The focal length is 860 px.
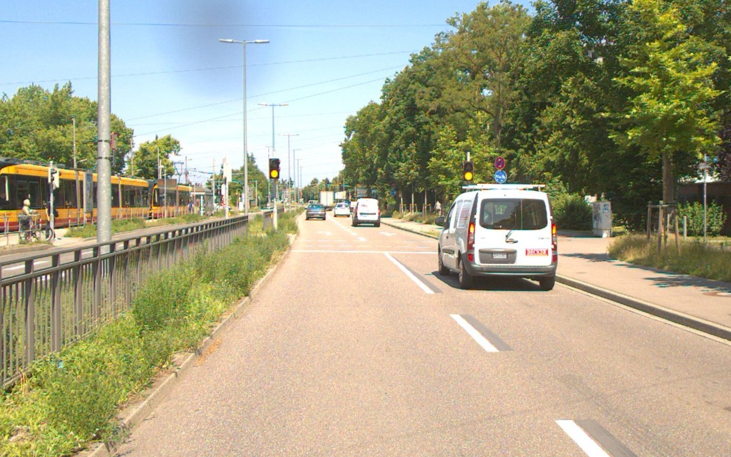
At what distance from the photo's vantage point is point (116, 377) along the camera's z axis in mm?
6117

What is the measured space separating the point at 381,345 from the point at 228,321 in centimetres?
213

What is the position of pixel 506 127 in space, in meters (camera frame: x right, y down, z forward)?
(10.78, -7.30, 65.65)

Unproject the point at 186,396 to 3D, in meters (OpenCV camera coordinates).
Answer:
(-1.42, 1.26, 6.89)

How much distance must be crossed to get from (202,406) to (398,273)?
12783 mm

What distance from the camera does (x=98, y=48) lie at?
10.5 metres

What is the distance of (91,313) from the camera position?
871 cm

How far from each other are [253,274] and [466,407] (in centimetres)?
950

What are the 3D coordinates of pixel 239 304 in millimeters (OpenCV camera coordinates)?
(-1790, 1020, 12338)

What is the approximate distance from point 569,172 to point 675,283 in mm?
40408

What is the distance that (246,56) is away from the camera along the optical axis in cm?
4048

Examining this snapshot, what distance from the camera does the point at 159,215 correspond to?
6533cm

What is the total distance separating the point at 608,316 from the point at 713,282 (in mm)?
4382

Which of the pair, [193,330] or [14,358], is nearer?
[14,358]

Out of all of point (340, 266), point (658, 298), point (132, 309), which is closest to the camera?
point (132, 309)

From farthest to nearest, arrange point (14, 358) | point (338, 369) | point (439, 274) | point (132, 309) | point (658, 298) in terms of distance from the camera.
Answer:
1. point (439, 274)
2. point (658, 298)
3. point (132, 309)
4. point (338, 369)
5. point (14, 358)

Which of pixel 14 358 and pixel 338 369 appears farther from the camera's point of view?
pixel 338 369

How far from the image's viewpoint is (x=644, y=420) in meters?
6.23

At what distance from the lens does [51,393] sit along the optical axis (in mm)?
6058

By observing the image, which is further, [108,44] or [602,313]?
[602,313]

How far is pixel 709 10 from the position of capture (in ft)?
113

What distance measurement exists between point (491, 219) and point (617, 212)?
74.9 feet

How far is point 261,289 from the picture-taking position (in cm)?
1491
